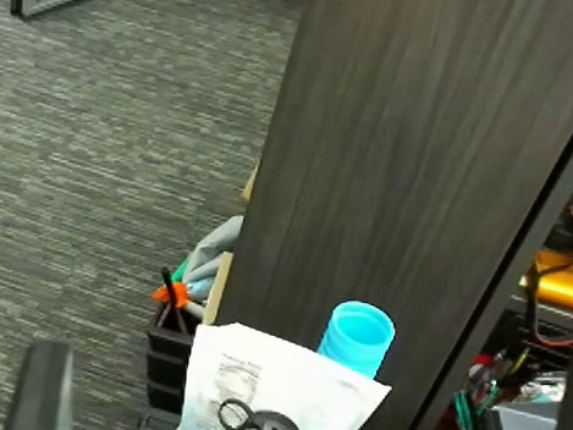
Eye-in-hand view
which farther the surface at (84, 291) vs the bright blue container located at (357, 331): the surface at (84, 291)
which farther the surface at (127, 253) vs the pale pouch located at (259, 382): the surface at (127, 253)
which farther the surface at (95, 60) vs the surface at (10, 315): the surface at (95, 60)
which farther the surface at (55, 121) vs the surface at (503, 325): the surface at (55, 121)
the surface at (220, 47) depth value: 4.20 metres
